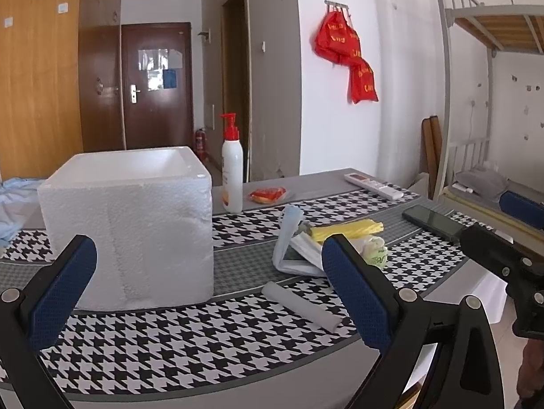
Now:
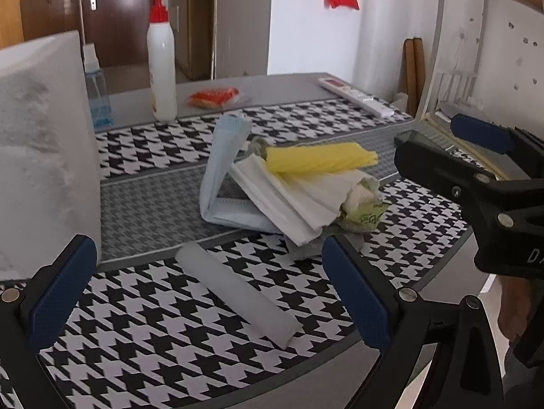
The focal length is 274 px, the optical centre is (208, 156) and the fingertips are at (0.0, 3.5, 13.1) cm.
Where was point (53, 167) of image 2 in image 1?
[208, 231]
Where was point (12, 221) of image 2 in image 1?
[169, 263]
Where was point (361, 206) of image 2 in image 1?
[371, 253]
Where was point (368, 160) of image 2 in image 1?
[377, 228]
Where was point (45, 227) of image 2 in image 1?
[191, 269]
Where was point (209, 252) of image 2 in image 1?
[282, 288]
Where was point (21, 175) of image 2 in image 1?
[189, 234]
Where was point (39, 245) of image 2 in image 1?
[180, 282]
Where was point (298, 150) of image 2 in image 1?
[331, 228]
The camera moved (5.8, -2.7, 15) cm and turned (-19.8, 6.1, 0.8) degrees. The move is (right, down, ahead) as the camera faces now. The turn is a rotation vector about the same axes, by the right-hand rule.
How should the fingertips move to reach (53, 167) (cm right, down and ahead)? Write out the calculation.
In image 1: (208, 231)
Lens distortion: too large to triangulate
Depth: about 13.8 cm
Right of the camera: about -8.8 cm
Down from the camera: about 0.6 cm
From the fingertips = (right, down, depth) - fingertips = (-8.8, 0.6, 13.8) - (0.0, 3.5, 13.1) = (-8.8, -2.9, 0.7) cm
Between the fingers? no
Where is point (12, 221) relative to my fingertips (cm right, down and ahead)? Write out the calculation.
In image 1: (169, 263)
Lens distortion: too large to triangulate
Depth: about 14.2 cm
Right of the camera: about -12.9 cm
Down from the camera: about 4.3 cm
From the fingertips = (right, down, depth) - fingertips = (-12.9, 4.3, 14.2) - (0.0, 3.5, 13.1) = (-12.9, 0.8, 1.1) cm
Between the fingers? no
